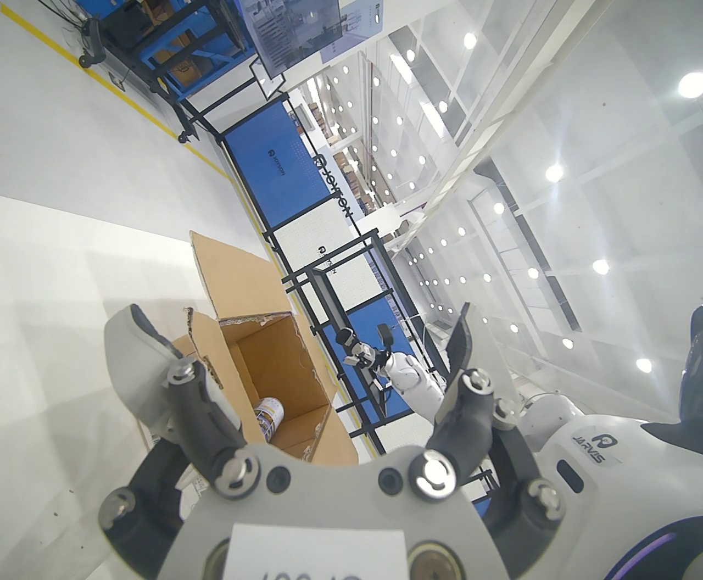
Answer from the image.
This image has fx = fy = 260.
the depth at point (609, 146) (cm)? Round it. 305 cm
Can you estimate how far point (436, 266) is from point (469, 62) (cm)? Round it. 379 cm
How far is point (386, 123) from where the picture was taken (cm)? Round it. 530 cm
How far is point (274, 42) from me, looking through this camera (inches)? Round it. 85 in
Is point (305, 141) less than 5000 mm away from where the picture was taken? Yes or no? yes
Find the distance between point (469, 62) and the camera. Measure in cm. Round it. 367 cm
